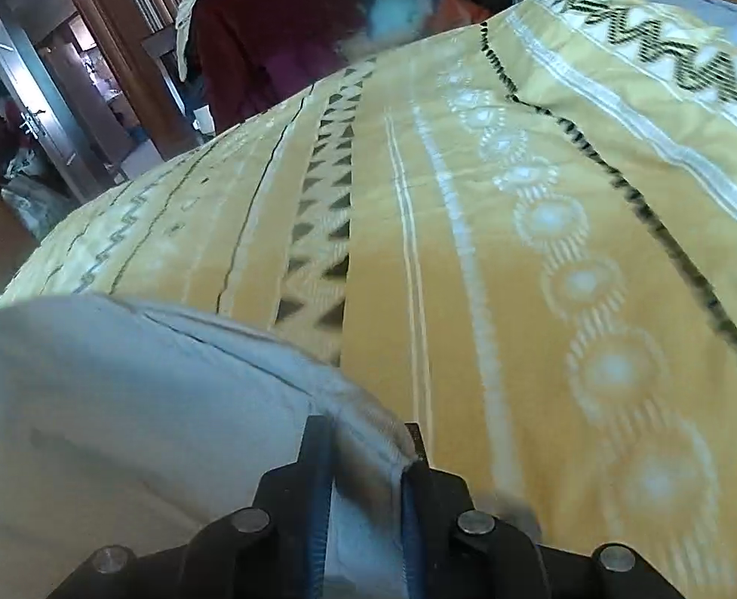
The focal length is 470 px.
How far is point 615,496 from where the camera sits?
21.2 centimetres

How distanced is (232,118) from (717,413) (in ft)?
5.309

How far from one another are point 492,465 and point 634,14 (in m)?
0.628

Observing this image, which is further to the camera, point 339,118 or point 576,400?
point 339,118

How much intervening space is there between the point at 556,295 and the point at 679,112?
0.962ft

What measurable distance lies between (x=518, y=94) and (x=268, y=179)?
43.2cm

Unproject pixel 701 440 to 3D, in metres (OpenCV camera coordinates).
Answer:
(0.190, 0.078, 0.205)

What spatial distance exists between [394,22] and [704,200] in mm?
1380

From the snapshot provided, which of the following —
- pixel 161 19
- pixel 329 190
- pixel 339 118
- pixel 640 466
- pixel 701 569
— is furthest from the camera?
pixel 161 19

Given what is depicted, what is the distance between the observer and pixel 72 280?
779 millimetres

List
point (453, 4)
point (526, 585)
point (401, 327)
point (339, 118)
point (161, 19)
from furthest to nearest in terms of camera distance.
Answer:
point (161, 19) → point (453, 4) → point (339, 118) → point (401, 327) → point (526, 585)

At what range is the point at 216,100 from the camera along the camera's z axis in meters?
1.473

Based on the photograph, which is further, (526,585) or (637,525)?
(637,525)

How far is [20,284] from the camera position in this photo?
945mm

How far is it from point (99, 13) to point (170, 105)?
637 mm

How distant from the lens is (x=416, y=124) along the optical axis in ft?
2.365

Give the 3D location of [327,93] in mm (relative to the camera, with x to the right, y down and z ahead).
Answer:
(-102, -525, 1097)

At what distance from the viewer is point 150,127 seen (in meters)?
2.024

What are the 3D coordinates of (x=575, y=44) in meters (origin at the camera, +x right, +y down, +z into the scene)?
(0.307, -0.380, 0.563)

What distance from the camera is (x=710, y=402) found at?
21.8 centimetres

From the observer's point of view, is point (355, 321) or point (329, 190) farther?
point (329, 190)

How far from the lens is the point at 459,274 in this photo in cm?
41.0

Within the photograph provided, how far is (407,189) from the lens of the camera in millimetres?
561
